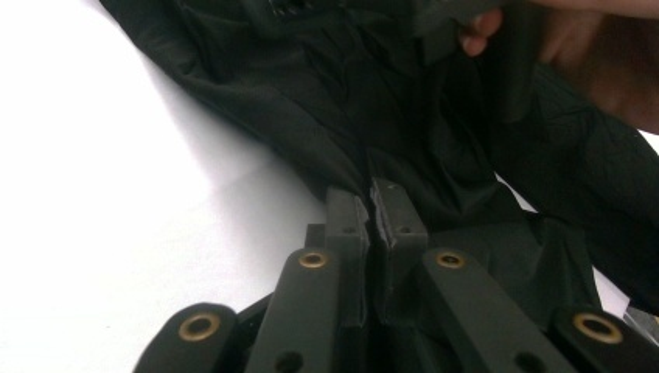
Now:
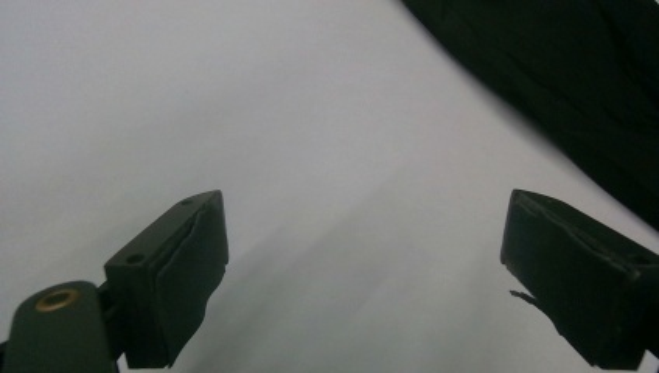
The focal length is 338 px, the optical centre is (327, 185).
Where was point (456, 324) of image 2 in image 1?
[290, 199]
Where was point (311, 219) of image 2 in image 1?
[178, 98]
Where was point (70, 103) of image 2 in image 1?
out of view
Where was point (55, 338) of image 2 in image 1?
on the gripper
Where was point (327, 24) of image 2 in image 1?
out of view
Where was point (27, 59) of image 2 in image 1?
out of view
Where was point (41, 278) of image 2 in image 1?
out of view
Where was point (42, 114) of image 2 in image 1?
out of view
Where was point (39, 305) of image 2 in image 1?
on the gripper
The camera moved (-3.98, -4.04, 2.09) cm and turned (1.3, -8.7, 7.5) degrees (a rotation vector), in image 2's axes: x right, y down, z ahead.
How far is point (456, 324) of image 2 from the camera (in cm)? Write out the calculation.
Match in image 1: (290, 199)
Lens distortion: small
Without the rotation = (290, 199) rotated by (-1.3, 8.7, -7.5) degrees = (344, 208)
Parallax in y = 208 - 324 = -116 px
Pixels from centre = 208 - 185 = 23 px
Depth = (focal length × move down - pixels from centre × move ahead) / parallax = (338 × (-4.04) - 23 × 2.09) / (-116) = (-1365.52 - 48.07) / (-116) = -1413.59 / (-116) = 12.2 cm
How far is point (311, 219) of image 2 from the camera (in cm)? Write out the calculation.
Match in image 1: (178, 98)
Lens distortion: small
Without the rotation = (178, 98) rotated by (-1.3, 8.7, -7.5) degrees = (228, 126)
Parallax in y = 126 - 219 = -93 px
Pixels from centre = 126 - 185 = -59 px
Depth = (focal length × move down - pixels from centre × move ahead) / parallax = (338 × (-4.04) - (-59) × 2.09) / (-93) = (-1365.52 - (-123.31)) / (-93) = -1242.21 / (-93) = 13.4 cm
